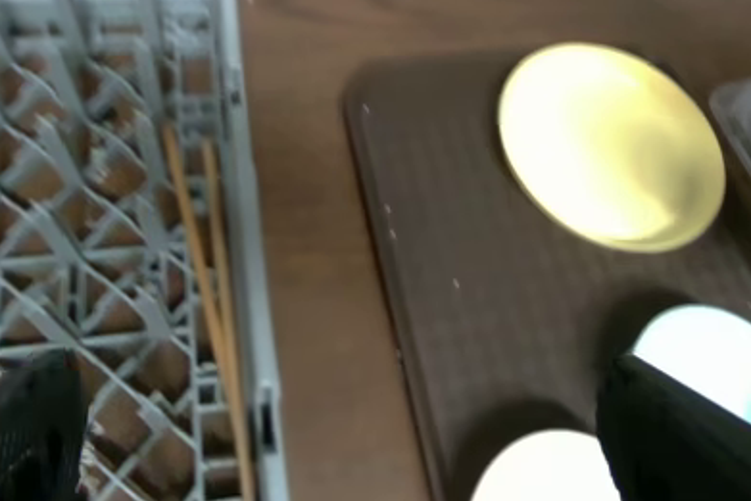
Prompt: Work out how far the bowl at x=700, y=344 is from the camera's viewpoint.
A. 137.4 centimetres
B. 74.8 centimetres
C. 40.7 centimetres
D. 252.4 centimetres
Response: C

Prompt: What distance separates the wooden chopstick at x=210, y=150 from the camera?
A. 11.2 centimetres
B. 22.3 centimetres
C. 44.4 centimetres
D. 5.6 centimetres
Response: C

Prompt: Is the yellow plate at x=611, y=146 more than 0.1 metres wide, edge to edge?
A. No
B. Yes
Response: B

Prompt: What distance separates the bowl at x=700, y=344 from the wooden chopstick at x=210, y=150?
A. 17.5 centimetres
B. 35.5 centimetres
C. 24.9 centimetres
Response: B

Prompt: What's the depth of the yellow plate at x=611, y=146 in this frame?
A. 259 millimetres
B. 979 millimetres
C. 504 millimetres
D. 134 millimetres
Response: C

